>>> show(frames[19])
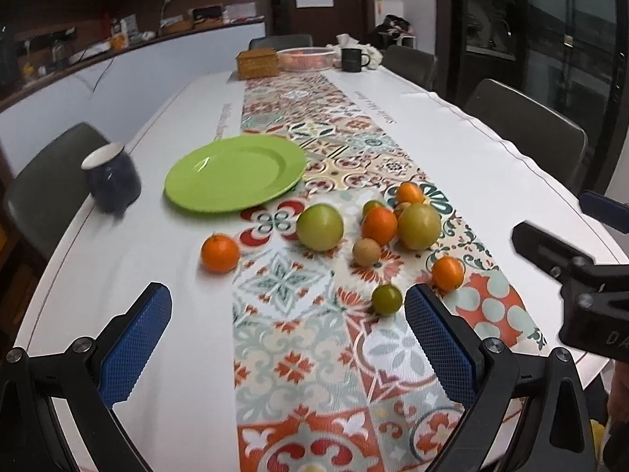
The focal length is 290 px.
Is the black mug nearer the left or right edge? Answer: left
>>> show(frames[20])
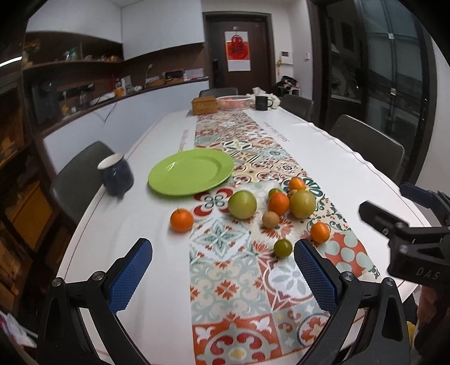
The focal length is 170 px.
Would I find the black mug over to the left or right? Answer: left
